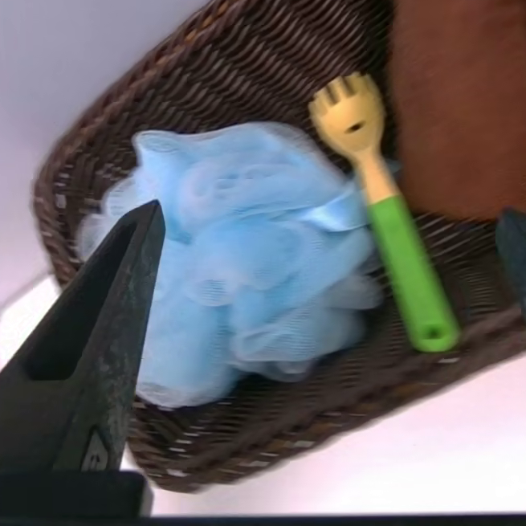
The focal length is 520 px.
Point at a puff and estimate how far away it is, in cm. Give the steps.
Location: (249, 254)
Endpoints: (197, 133), (257, 374)
Apparent size = √((257 - 197)² + (374 - 133)²) = 248 px
Actual size ≈ 11.8 cm
Distance = focal length · actual size / apparent size = 520 · 11.8 / 248 = 24.7 cm
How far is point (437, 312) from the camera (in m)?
0.195
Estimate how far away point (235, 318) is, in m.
0.228
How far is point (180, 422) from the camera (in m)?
0.266
